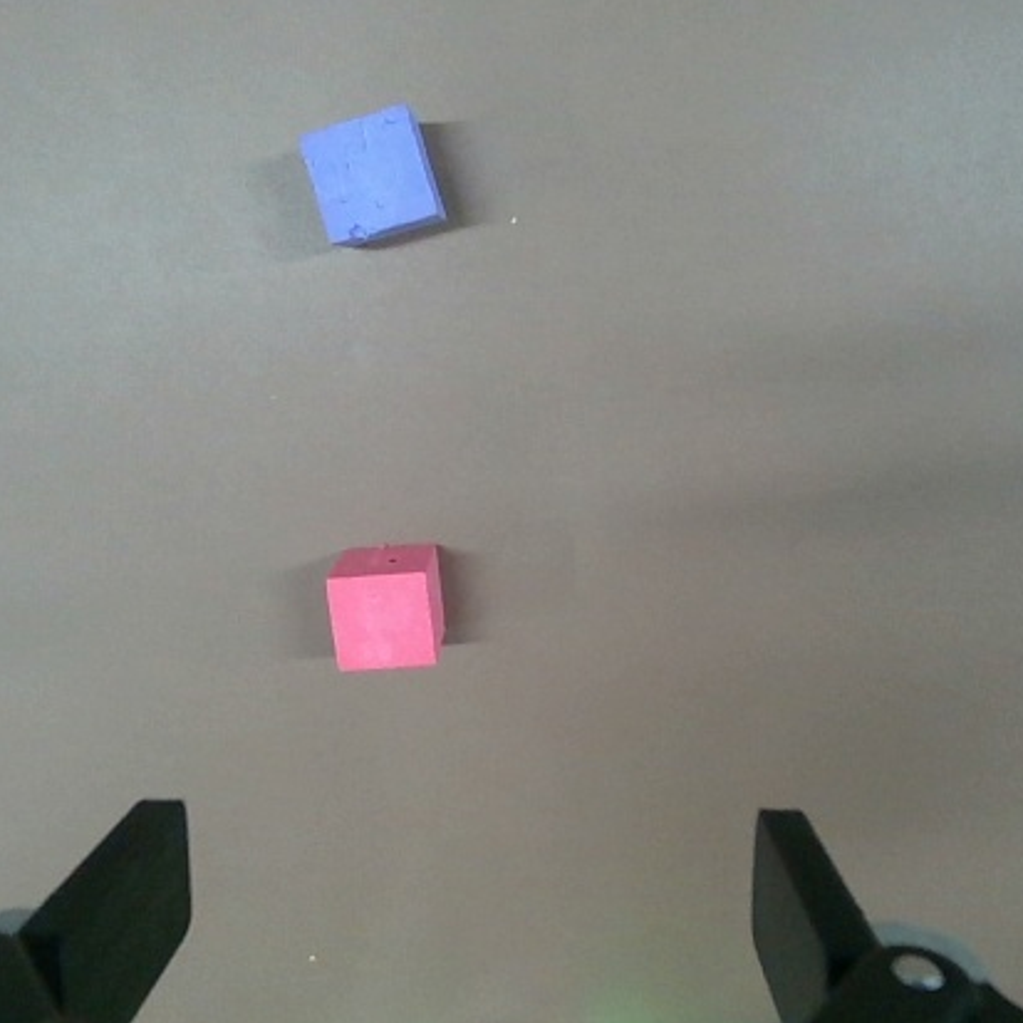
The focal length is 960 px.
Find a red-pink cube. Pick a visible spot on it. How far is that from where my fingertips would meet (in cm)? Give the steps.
Where the fingertips would meet: at (472, 864), depth ≈ 16.4 cm
Red-pink cube: at (387, 610), depth ≈ 56.8 cm
Ahead = object depth - fingertip depth = 56.8 - 16.4 = 40.4 cm
Right of the fingertips ≈ -7.5 cm
Down from the fingertips ≈ 0.2 cm
Straight-line distance = sqrt(ahead^2 + right^2 + down^2) = sqrt(40.4^2 + (-7.5)^2 + 0.2^2) = 41.1 cm
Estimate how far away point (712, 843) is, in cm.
66.8
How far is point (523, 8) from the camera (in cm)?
54.6
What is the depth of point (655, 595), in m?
0.63
